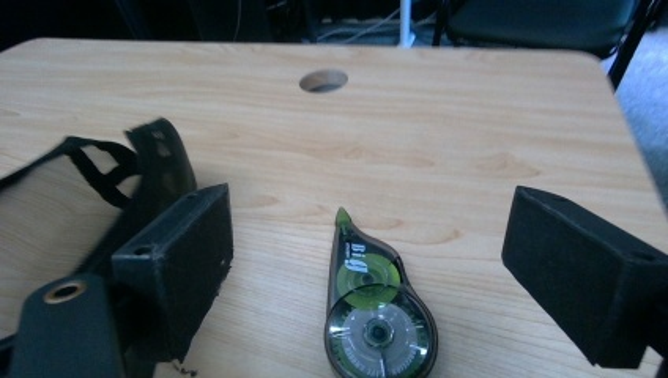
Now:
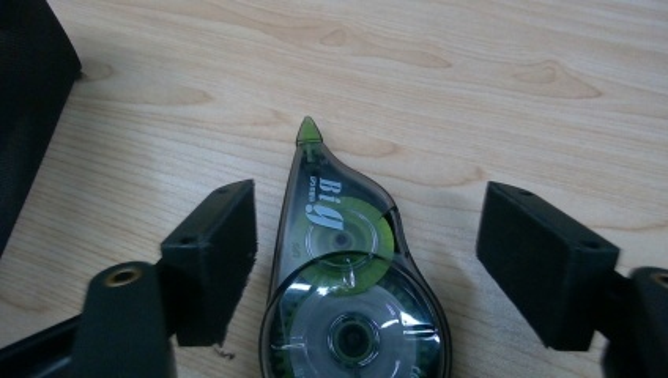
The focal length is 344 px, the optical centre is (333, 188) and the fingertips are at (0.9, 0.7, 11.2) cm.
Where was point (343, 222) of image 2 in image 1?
[367, 268]
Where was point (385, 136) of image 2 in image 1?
[392, 215]
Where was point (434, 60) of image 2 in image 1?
[421, 162]
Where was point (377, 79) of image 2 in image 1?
[384, 178]
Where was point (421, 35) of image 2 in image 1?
[412, 145]
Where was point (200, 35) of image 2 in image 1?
[267, 160]
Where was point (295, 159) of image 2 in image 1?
[335, 235]
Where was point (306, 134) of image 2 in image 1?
[341, 218]
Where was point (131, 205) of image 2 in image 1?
[236, 271]
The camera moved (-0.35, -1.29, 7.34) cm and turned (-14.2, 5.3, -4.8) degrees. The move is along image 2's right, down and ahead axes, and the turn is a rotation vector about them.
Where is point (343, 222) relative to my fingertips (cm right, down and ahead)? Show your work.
In image 1: (367, 268)
Lens distortion: small
With the camera's turn undone = (367, 268) rotated by (14.2, -5.3, 4.8) degrees = (331, 182)
Parallax in y = 182 - 222 = -40 px
Pixels from centre = 182 - 188 = -6 px
Depth = (focal length * move down - pixels from centre * move ahead) / parallax = (344 * (-1.29) - (-6) * 7.34) / (-40) = (-443.76 - (-44.04)) / (-40) = -399.72 / (-40) = 10.0 cm
Right of the camera = (x - centre x) * depth / focal length = (343 - 333) * 10.0 / 344 = 0.3 cm
Down from the camera = (y - centre y) * depth / focal length = (222 - 188) * 10.0 / 344 = 1.0 cm
From the fingertips = (right, down, depth) - fingertips = (0.3, 1.0, 10.0) - (0.9, 0.7, 11.2) = (-0.6, 0.3, -1.2) cm
Between the fingers? yes
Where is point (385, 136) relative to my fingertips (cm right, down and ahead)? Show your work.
In image 1: (392, 215)
Lens distortion: small
With the camera's turn undone = (392, 215) rotated by (14.2, -5.3, 4.8) degrees = (361, 133)
Parallax in x = 361 - 385 = -24 px
Pixels from centre = 361 - 333 = 28 px
Depth = (focal length * move right - pixels from centre * move ahead) / parallax = (344 * (-0.35) - 28 * 7.34) / (-24) = (-120.4 - 205.52) / (-24) = -325.92 / (-24) = 13.6 cm
Right of the camera = (x - centre x) * depth / focal length = (385 - 333) * 13.6 / 344 = 2.1 cm
Down from the camera = (y - centre y) * depth / focal length = (136 - 188) * 13.6 / 344 = -2.1 cm
From the fingertips = (right, down, depth) - fingertips = (2.1, -2.1, 13.6) - (0.9, 0.7, 11.2) = (1.2, -2.8, 2.4) cm
Between the fingers? no
